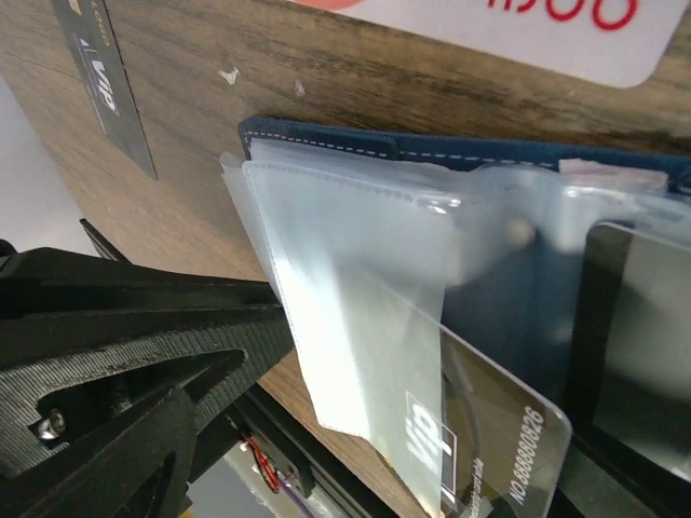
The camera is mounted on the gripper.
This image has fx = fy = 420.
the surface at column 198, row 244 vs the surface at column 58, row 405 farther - The surface at column 198, row 244
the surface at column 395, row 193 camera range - 0.07 m
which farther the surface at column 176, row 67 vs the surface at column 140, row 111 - The surface at column 140, row 111
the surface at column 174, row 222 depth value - 0.22 m
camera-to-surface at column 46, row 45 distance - 0.22 m
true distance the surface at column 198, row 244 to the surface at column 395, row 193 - 0.16 m
